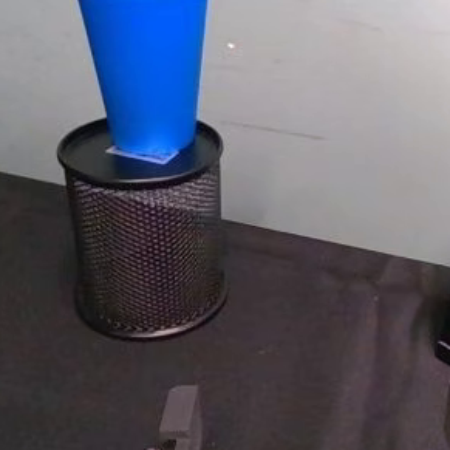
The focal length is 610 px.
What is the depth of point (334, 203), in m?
0.71
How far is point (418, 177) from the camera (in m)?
0.66
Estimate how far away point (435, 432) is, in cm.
28.5
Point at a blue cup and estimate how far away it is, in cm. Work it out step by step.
Position in the image: (144, 14)
Edge pixels: (95, 62), (200, 62)
Size in pixels = 200 - 95 = 105 px
Real size ≈ 4.9 cm
Distance from the camera = focal length · real size / size in pixels = 610 · 4.9 / 105 = 28.5 cm
